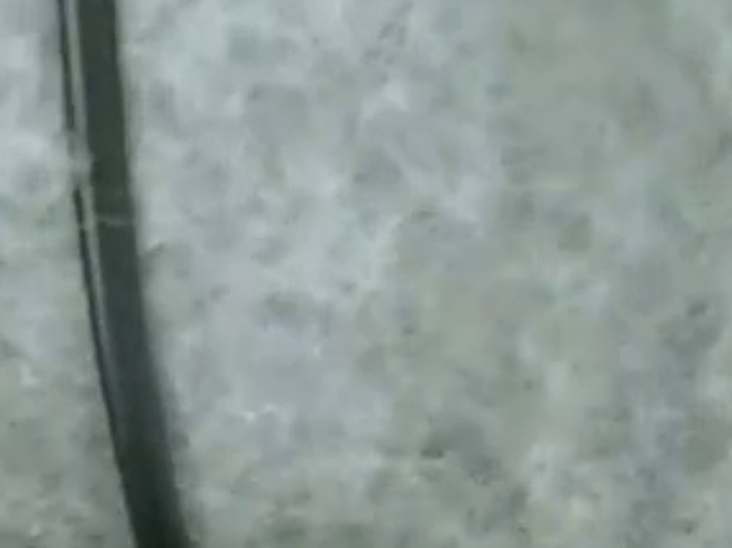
The photo places the surface at <720, 21> at a depth of 137 mm.
In this photo, of the surface at <83, 229> and the surface at <415, 405>, the more distant one is the surface at <415, 405>.
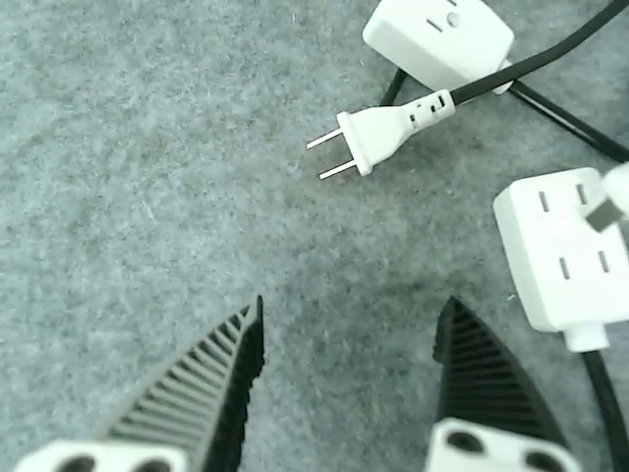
The photo places the carpet at <148, 147> at a depth of 180 mm.
In this photo, of the surface at <483, 383> and the loose plug at <378, 138>, the more distant one is the loose plug at <378, 138>.
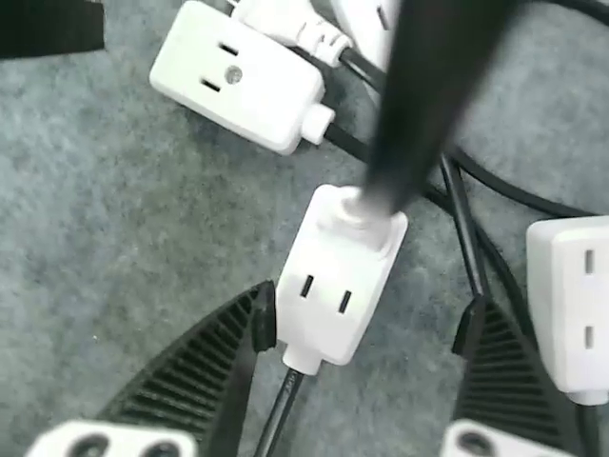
The photo places the white outlet socket at <329, 286> at a depth of 129 mm.
